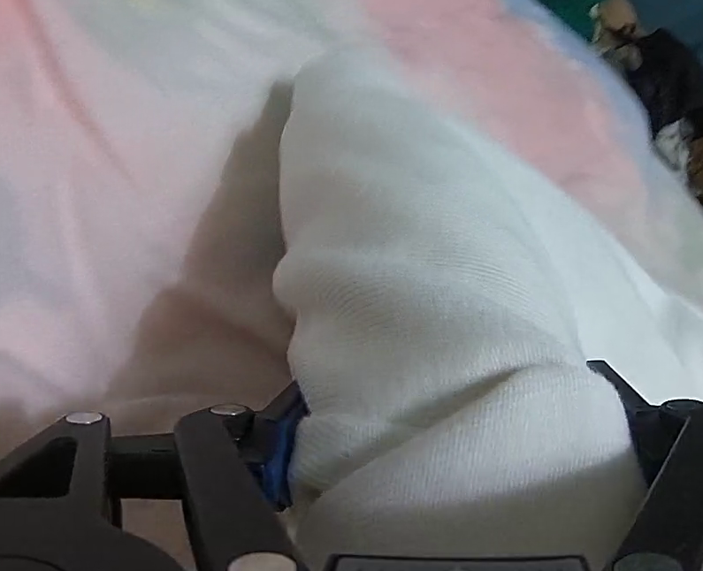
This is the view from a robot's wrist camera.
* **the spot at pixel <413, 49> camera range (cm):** 45.2
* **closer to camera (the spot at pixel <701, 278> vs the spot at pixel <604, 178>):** spot at pixel <604, 178>
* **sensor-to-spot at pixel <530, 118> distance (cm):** 53.9
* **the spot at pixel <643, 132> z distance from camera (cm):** 68.8
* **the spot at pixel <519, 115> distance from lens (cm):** 53.1
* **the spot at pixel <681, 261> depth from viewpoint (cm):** 72.2
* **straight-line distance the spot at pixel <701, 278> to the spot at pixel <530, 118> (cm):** 39.5
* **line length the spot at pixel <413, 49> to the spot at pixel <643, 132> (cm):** 37.2
